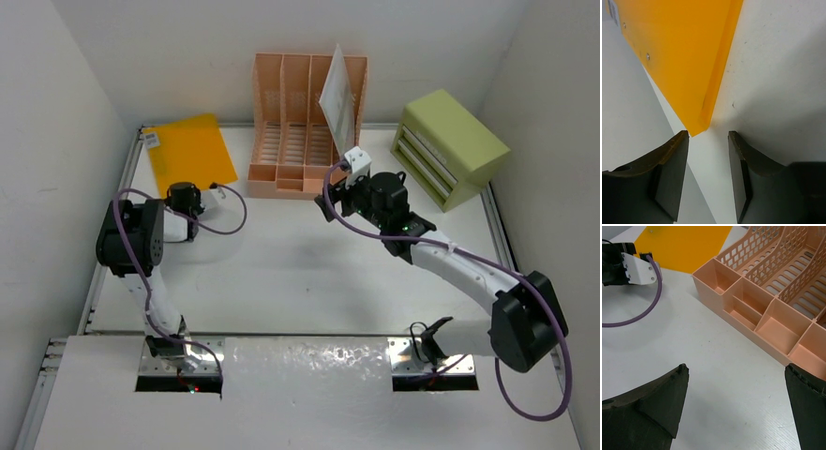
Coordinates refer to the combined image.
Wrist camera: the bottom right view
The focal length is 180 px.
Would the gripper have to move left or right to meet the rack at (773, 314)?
right
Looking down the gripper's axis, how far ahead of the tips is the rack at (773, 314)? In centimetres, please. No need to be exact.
20
